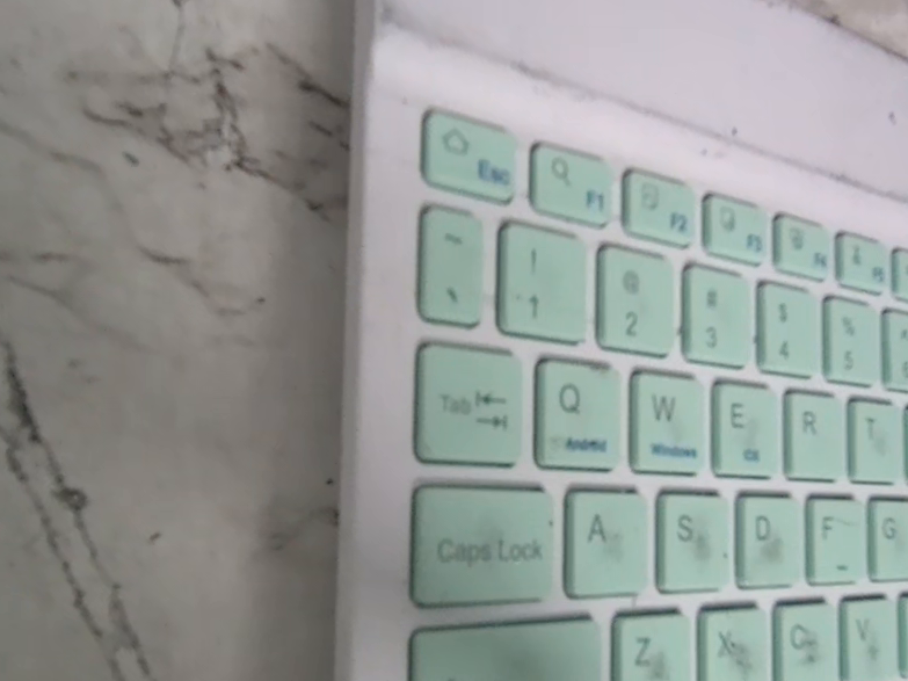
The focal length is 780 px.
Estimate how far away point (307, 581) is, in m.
0.103
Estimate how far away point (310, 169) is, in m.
0.106
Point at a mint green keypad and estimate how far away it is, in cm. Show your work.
Pixel: (452, 243)
Edges: (451, 209), (451, 325)
Apparent size = 325 − 209 = 116 px
True size ≈ 1.5 cm
Distance from the camera = focal length × true size ÷ apparent size = 780 × 1.5 ÷ 116 = 10.1 cm
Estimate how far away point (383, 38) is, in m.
0.102
